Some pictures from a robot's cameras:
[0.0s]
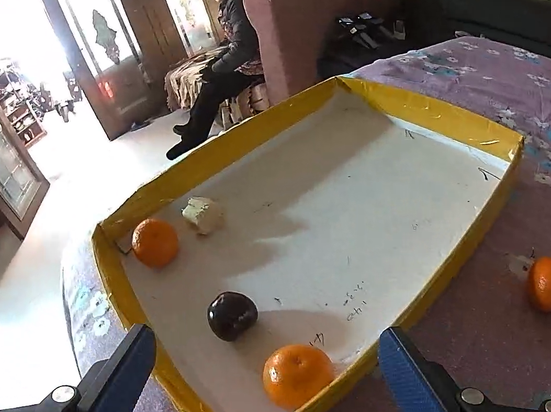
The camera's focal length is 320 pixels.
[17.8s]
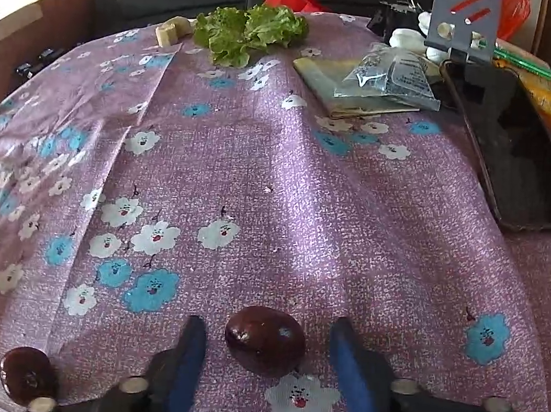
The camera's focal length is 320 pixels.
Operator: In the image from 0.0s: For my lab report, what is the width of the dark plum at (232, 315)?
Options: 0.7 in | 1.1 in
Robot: 1.1 in
